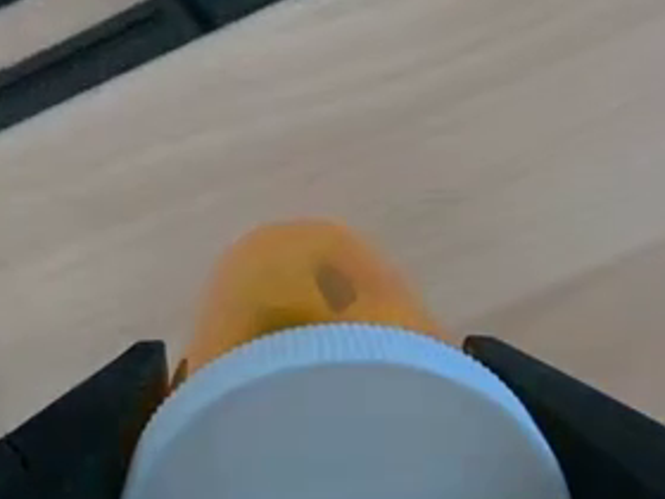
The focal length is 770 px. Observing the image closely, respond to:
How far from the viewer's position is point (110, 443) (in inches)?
2.85

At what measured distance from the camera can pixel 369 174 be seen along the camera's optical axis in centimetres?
18.9

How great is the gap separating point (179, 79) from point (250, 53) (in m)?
0.018

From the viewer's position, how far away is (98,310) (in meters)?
0.190

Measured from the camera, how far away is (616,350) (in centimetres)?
19.8

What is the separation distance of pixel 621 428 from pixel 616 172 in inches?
4.83

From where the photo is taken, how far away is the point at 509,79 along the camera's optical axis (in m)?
0.187

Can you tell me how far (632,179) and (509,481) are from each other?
0.134m

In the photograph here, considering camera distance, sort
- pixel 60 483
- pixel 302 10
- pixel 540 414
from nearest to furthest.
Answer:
pixel 60 483, pixel 540 414, pixel 302 10

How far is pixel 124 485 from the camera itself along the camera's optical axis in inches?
2.96

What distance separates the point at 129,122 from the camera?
0.601ft

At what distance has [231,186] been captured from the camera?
187 mm

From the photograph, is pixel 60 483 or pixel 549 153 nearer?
pixel 60 483

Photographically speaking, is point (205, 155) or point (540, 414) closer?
point (540, 414)

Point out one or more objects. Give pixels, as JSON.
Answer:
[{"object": "small orange bottle", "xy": [293, 286]}]

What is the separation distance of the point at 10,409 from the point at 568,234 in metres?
0.148

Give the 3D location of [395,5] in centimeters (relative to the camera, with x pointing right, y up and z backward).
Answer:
(1.4, 5.7, -18.3)

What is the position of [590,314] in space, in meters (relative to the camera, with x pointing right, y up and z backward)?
(0.062, -0.016, -0.197)
